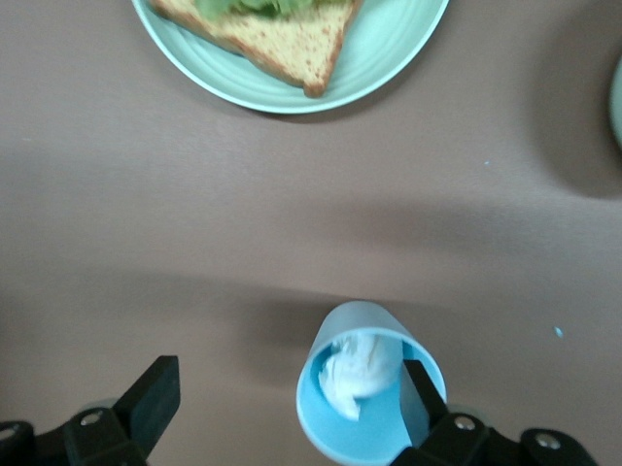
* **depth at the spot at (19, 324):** 27.9 centimetres
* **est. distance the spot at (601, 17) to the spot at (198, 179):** 28.6 centimetres
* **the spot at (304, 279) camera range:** 27.0 centimetres
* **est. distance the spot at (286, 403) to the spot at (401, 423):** 10.0 centimetres
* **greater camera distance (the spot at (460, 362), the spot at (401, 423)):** the spot at (460, 362)
